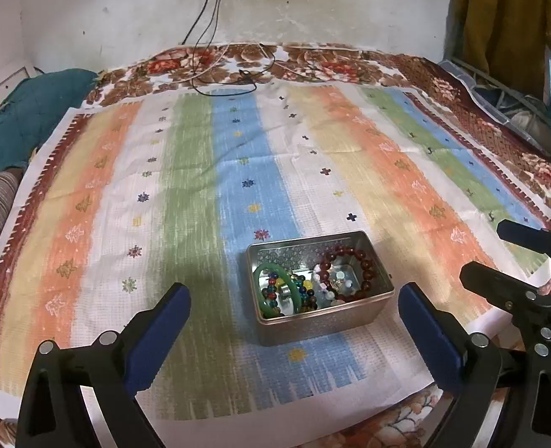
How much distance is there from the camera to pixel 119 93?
69.0 centimetres

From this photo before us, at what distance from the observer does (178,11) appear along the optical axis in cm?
70.1

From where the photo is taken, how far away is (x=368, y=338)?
0.260m

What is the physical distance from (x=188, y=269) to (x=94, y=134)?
0.537 meters

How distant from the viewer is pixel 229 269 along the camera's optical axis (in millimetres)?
325

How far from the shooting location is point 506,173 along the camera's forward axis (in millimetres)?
532

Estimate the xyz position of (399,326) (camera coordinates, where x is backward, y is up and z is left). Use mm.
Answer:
(-265, -125, -146)

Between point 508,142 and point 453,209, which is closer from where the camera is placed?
point 453,209

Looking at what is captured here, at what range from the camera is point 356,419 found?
0.620 feet

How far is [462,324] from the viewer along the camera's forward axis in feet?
0.848

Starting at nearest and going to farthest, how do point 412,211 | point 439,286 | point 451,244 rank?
point 439,286
point 451,244
point 412,211

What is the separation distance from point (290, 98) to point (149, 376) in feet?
2.417

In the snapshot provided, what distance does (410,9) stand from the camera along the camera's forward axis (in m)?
0.792

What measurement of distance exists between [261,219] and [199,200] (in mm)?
110

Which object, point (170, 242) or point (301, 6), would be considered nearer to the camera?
point (170, 242)

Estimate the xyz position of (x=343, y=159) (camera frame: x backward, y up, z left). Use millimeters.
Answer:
(-493, 129, -136)

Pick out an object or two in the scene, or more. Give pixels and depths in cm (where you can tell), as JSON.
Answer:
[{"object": "stained white wall", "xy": [122, 1]}, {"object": "striped cloth", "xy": [189, 173], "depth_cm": 45.1}, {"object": "tin", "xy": [323, 321], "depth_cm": 23.7}, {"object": "floral blanket", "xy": [332, 63], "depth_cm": 86.3}, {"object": "green bangle", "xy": [267, 294]}]

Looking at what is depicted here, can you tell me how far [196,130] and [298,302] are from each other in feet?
1.475
